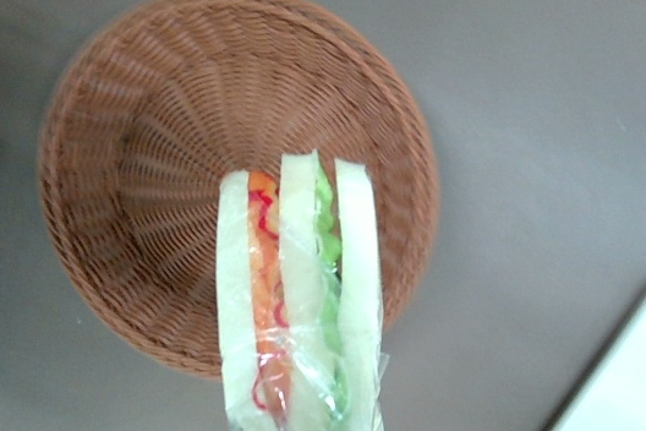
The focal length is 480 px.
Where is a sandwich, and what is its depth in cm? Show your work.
Pixel: (302, 332)
Edge pixels: (219, 350), (380, 342)
Span in the image = √((380 - 219)² + (350 - 342)²) = 161 px
Actual span ≈ 4.2 cm
Depth = focal length · actual span / span in the image = 480 · 4.2 / 161 = 12.5 cm
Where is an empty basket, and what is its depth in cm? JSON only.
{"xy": [158, 135], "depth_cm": 37.7}
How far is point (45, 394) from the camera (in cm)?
44.1
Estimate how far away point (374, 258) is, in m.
0.140
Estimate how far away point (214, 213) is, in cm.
38.9
